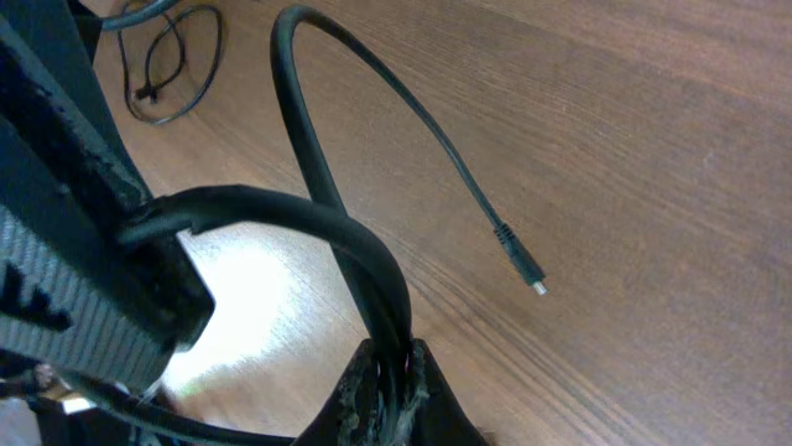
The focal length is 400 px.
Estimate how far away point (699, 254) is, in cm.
28.9
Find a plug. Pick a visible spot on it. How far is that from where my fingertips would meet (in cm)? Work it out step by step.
Where the fingertips would meet: pixel (391, 369), depth ~ 9.5 cm
Plug: pixel (521, 258), depth ~ 34.4 cm
Forward = object depth - fingertip depth = 34.4 - 9.5 = 24.9 cm
Right of the fingertips ~ 11.1 cm
Down from the fingertips ~ -0.3 cm
Distance = sqrt(forward**2 + right**2 + down**2) = sqrt(24.9**2 + 11.1**2 + (-0.3)**2) = 27.3 cm
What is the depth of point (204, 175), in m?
0.54
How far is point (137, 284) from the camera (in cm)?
6.3
